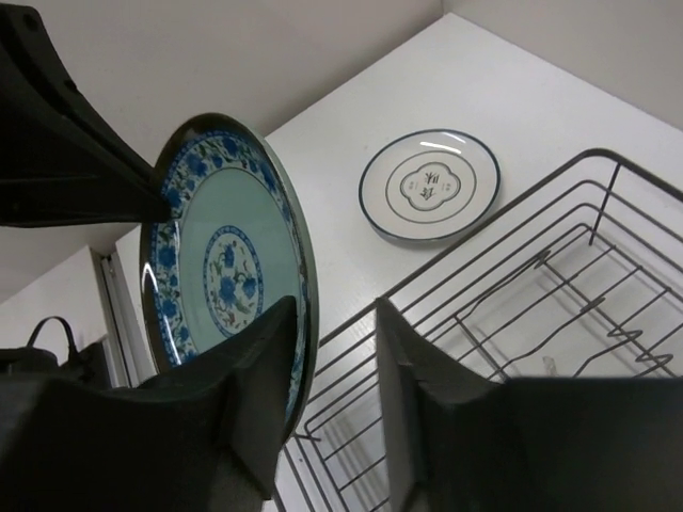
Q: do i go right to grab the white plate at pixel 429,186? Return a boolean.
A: true
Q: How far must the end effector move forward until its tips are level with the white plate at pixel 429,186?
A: The white plate at pixel 429,186 is 340 millimeters ahead.
